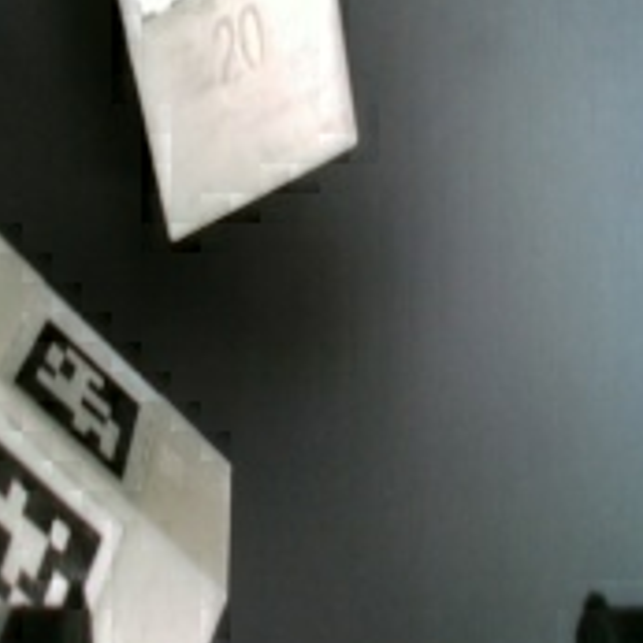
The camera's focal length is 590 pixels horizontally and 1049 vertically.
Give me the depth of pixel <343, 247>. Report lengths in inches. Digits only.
5.0
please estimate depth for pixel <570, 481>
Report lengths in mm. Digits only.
143
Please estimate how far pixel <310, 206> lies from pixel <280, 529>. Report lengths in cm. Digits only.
4.3
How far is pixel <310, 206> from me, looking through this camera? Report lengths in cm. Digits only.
12.3
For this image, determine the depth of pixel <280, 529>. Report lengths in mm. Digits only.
135
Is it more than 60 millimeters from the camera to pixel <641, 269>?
yes
